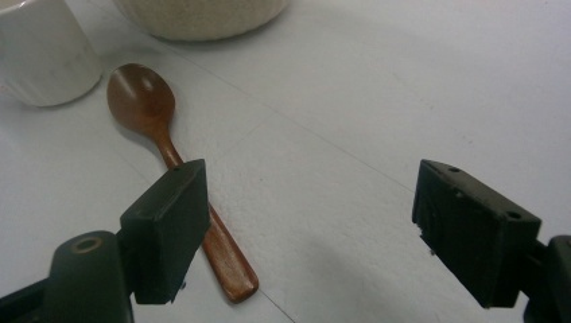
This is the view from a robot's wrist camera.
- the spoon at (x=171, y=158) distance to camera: 0.178 m.
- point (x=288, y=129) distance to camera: 0.195 m.
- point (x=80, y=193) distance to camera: 0.172 m.
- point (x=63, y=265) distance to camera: 0.057 m.
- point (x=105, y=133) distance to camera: 0.198 m.
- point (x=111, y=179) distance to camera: 0.177 m.
